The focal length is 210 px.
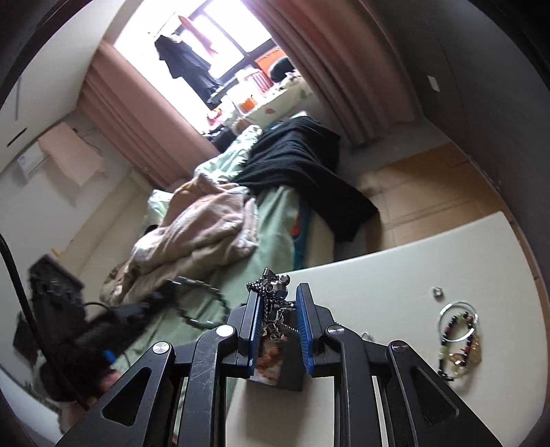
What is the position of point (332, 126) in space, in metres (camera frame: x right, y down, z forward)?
(0.381, -0.772, 1.302)

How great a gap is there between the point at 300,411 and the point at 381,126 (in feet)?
5.277

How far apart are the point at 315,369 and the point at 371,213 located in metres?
0.948

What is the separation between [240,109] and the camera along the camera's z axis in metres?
1.571

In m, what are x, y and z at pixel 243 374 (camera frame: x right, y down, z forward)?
(-0.014, 0.054, 0.071)

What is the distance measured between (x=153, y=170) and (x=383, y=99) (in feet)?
7.325

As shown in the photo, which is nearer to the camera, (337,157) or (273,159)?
(273,159)

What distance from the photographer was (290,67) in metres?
1.208

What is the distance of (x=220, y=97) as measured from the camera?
4.895 ft

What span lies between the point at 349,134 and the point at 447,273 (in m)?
1.399

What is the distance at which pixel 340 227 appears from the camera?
33.94 inches

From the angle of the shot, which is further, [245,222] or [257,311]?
[245,222]

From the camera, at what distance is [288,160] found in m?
0.723

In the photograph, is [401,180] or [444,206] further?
[401,180]

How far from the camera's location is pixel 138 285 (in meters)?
0.699

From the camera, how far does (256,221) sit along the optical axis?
59.6 cm

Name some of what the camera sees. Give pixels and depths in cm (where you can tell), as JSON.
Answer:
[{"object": "silver pendant necklace", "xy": [273, 292]}, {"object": "cream table", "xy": [395, 285], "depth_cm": 24.5}]

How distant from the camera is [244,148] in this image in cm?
112.4
